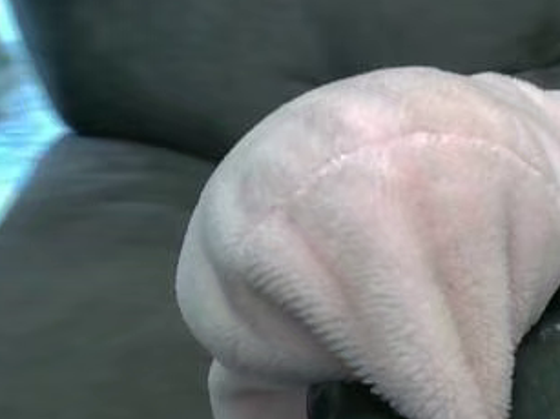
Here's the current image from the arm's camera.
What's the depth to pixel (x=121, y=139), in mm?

820 mm

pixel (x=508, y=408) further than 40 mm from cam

yes

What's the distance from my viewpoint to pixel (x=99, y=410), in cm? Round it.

44 cm

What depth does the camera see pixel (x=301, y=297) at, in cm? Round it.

7 cm

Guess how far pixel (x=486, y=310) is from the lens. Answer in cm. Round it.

6 cm

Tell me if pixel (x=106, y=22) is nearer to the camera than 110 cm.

yes

